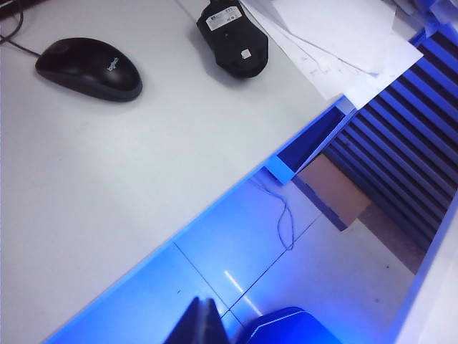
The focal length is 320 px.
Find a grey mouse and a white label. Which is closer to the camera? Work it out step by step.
Grey mouse: pixel (89, 66), depth ~ 33.6 cm
White label: pixel (225, 13), depth ~ 40.8 cm
Comparison: 33.6 < 40.8
Answer: grey mouse
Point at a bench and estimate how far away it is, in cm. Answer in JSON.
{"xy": [129, 208], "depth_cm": 31.4}
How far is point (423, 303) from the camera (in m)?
0.35
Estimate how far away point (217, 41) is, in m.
0.40
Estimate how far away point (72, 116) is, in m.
0.34
